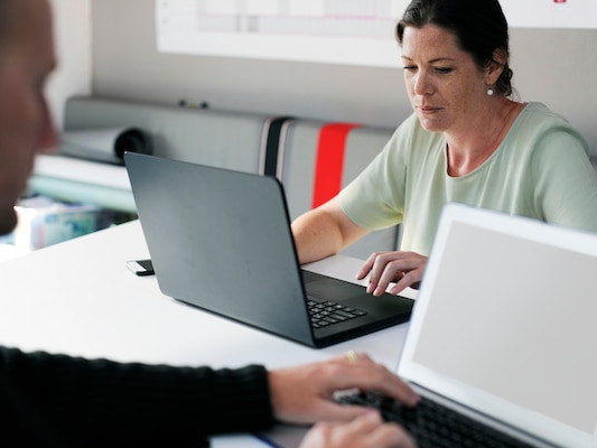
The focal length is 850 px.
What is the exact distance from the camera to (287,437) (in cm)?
100

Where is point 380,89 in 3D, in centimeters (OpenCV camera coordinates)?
(27, -44, 280)

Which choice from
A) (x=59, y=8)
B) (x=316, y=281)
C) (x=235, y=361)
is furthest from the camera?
(x=59, y=8)

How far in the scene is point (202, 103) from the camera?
10.8 feet

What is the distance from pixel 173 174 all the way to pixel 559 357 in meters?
0.66

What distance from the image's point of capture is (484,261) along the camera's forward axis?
1.08 meters

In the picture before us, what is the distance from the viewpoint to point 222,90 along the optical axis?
3.23 meters

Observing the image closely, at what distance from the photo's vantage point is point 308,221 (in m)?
1.83

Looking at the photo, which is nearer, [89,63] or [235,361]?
[235,361]

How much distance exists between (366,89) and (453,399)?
1876 mm

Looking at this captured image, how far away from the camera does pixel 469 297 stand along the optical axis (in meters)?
1.09

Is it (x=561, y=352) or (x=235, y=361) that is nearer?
(x=561, y=352)

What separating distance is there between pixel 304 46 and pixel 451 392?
205 centimetres

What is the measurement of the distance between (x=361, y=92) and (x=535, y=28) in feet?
2.10

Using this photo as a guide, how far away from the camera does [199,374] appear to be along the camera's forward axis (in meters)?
1.07

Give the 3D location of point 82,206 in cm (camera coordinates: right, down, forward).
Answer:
(-82, -7, 324)

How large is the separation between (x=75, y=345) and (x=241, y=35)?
2.02m

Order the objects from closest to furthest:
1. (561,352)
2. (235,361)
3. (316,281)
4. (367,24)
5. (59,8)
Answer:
(561,352), (235,361), (316,281), (367,24), (59,8)

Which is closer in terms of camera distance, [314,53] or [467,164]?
[467,164]

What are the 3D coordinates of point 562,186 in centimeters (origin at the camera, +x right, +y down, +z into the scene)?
(51, -7, 164)

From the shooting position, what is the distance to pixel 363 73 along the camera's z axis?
9.30 ft

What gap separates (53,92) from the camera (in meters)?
3.48

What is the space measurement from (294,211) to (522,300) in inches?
72.2
